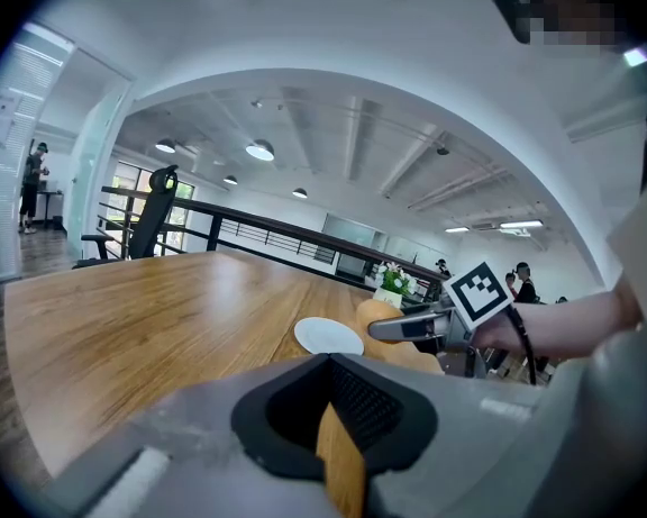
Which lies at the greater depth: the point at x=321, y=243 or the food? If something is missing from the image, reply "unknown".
The point at x=321, y=243
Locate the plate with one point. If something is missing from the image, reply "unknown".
x=327, y=336
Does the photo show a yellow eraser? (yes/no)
No
